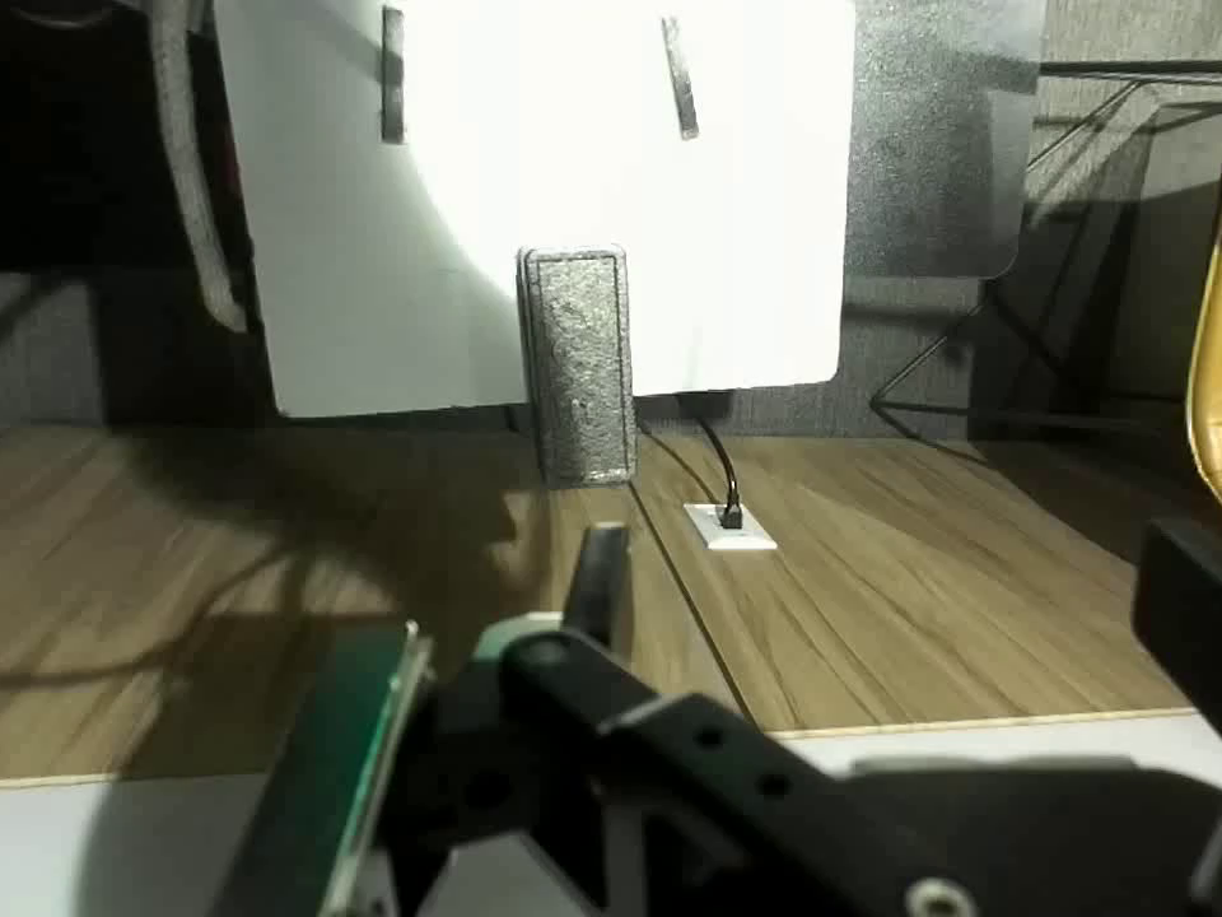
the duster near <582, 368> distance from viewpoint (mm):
471
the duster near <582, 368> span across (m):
0.052
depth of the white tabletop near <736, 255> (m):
0.490
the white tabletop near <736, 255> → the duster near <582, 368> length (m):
0.101
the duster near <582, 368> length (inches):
4.8
